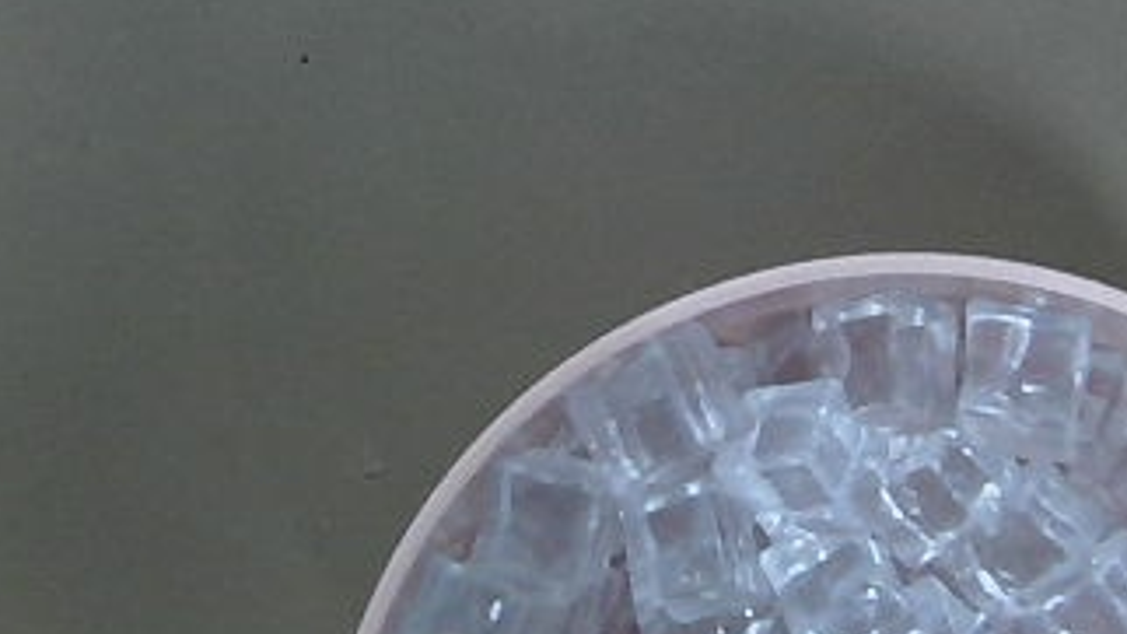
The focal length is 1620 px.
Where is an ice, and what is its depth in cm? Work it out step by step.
Pixel: (1020, 345)
Edge pixels: (962, 373), (1084, 386)
Apparent size = √((1084 − 962)² + (386 − 373)²) = 123 px
Real size ≈ 2.2 cm
Distance = focal length × real size / apparent size = 1620 × 2.2 / 123 = 29.0 cm
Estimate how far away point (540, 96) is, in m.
0.367
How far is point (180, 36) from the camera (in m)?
0.370
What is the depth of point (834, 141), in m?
0.365
